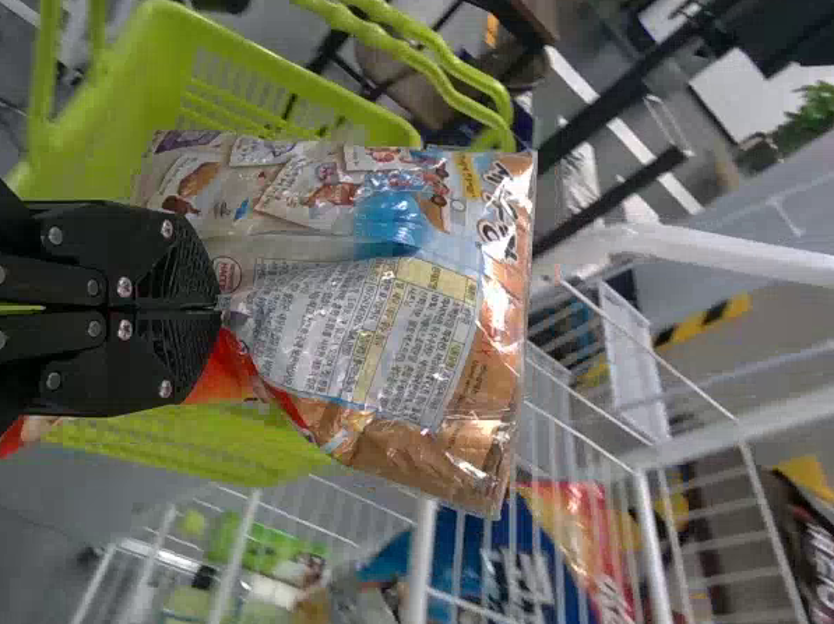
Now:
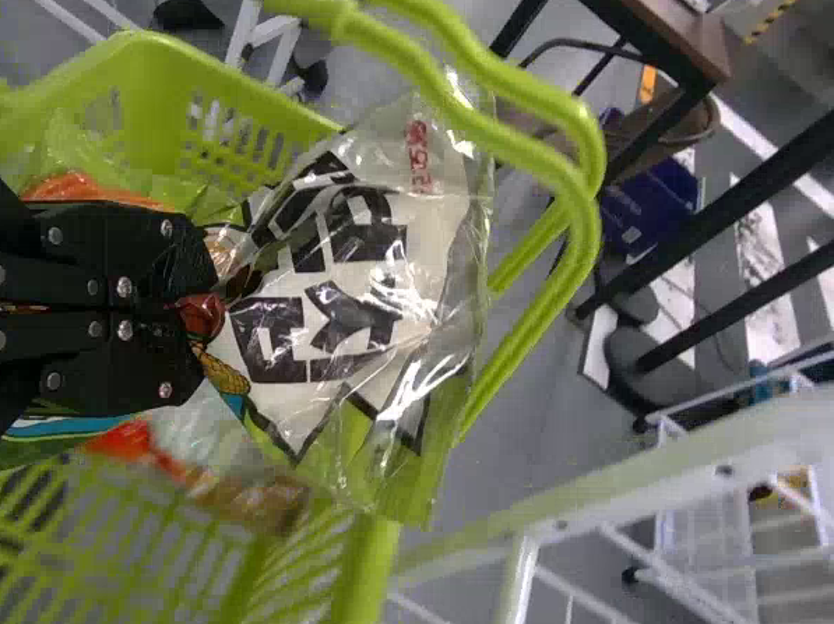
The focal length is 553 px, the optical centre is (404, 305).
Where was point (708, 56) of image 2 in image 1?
[543, 21]
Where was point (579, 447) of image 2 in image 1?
hidden
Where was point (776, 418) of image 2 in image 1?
[572, 249]
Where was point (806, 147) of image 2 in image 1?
[614, 97]
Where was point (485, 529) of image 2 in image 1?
hidden
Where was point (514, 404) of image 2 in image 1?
hidden
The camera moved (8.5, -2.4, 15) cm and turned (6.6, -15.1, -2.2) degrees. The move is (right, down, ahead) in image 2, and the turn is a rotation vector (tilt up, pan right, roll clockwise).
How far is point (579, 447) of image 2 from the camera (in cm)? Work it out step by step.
Same point in image 1: hidden, so can't triangulate
Depth ≈ 165.9 cm
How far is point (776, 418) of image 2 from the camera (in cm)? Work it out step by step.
Same point in image 1: (572, 249)
Lens distortion: small
With the camera's turn undone = (572, 249) rotated by (-6.6, 15.1, 2.2) degrees = (749, 321)
Shift in y = 321 - 418 = -97 px
Pixels from centre = 321 - 305 = 16 px
Depth = (focal length · move down - pixels from centre · move ahead) / shift = (553 · (-2.4) - 16 · 15) / (-97) = (-1327.2 - 240) / (-97) = -1567.2 / (-97) = 16.2 cm
